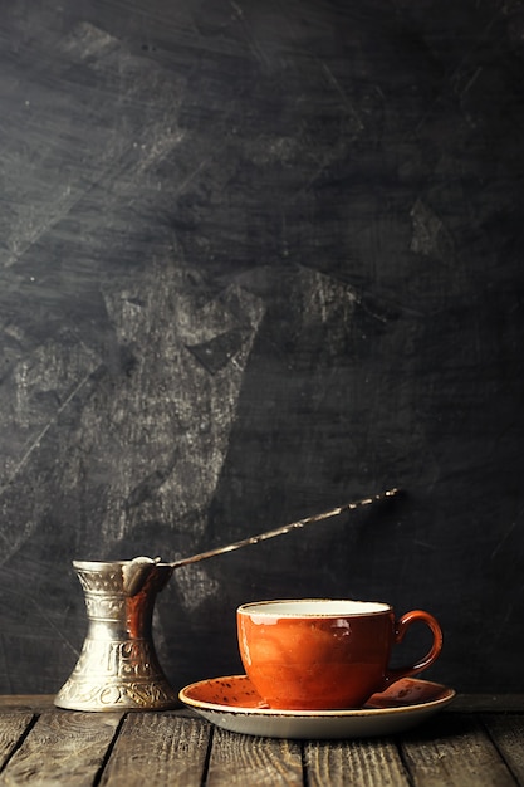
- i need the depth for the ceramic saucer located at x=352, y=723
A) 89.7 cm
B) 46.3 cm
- A
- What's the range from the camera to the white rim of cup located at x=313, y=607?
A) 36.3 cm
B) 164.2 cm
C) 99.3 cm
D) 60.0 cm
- C
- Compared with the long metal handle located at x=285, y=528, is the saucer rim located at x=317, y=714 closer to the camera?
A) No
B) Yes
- B
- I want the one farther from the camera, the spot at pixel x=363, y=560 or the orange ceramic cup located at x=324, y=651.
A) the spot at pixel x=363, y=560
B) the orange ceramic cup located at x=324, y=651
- A
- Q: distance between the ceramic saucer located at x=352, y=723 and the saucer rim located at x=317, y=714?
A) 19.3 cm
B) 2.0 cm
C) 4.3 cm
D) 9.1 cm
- B
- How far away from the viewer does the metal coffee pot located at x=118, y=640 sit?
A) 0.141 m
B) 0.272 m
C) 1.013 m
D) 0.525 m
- C
